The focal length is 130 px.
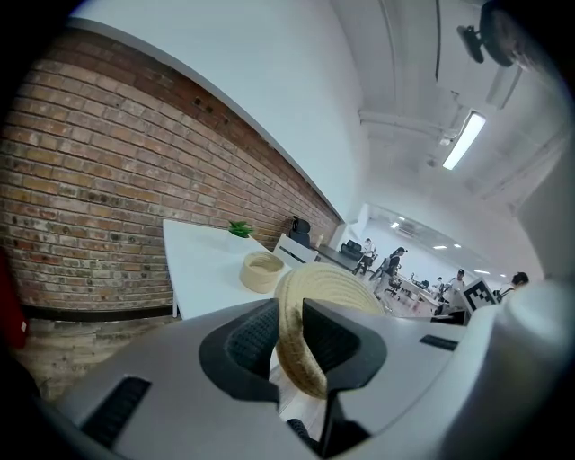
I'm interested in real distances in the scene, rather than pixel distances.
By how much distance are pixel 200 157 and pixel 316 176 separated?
3.456ft

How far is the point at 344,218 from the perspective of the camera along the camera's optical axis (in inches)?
110.68

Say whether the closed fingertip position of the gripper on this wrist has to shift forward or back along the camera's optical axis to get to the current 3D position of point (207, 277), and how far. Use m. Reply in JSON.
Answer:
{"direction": "forward", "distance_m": 0.285}

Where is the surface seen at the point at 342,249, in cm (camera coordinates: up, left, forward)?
(-39.5, -118.1, 288.3)

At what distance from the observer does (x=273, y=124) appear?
709 millimetres

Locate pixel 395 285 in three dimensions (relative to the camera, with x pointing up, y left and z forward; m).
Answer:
(-1.900, -3.749, 3.891)

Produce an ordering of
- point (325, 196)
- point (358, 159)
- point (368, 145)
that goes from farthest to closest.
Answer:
point (368, 145), point (358, 159), point (325, 196)

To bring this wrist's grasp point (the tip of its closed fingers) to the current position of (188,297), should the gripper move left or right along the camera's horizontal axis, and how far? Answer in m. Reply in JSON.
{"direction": "left", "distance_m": 0.268}

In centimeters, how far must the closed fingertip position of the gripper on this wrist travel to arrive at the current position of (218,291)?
35.9

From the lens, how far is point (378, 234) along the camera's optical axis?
4592mm

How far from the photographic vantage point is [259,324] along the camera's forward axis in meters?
0.081

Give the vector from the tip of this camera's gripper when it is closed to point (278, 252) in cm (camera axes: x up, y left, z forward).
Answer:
(-13.3, 11.1, 110.8)

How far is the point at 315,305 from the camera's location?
98 mm

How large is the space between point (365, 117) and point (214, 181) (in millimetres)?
2179

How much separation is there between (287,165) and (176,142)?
85.6 centimetres

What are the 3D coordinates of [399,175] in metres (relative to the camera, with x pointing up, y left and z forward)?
(1.275, -2.497, 2.464)

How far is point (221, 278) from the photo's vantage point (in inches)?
16.64

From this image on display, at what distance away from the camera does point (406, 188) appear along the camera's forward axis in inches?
92.74

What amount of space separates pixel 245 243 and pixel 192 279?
19.62 inches

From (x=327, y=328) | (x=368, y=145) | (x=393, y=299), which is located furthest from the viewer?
(x=393, y=299)

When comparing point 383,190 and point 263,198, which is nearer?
point 263,198

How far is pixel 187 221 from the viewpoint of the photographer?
0.696m

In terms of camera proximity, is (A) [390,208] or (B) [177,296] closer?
(B) [177,296]

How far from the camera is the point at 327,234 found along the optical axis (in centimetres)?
279.8

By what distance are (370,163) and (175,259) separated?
389.9 cm

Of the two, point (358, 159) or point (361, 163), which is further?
point (361, 163)

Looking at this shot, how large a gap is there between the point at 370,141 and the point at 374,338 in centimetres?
324.1
